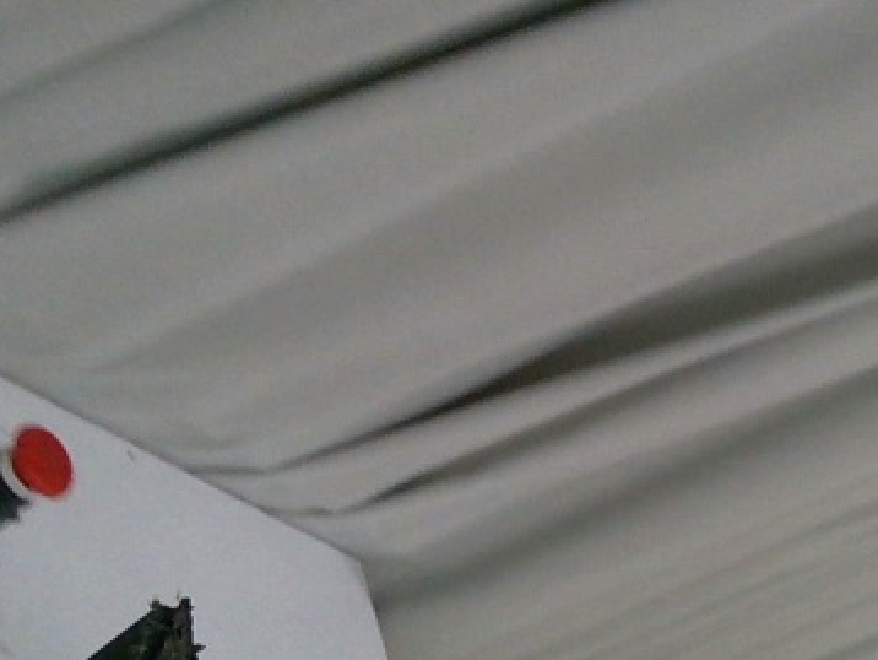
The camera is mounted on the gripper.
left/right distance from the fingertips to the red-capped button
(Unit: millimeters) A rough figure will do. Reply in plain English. Close to 225 mm left.
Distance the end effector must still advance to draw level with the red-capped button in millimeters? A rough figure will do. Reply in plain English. Something like 316 mm.
